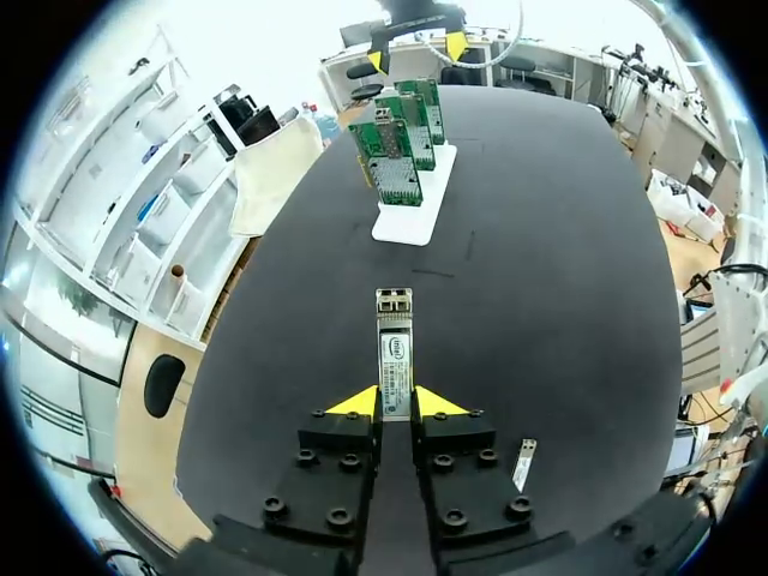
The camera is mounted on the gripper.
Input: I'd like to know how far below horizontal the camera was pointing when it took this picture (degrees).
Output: 58
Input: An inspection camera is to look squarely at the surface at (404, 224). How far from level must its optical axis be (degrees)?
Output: 87
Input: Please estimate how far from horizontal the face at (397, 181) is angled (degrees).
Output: 88
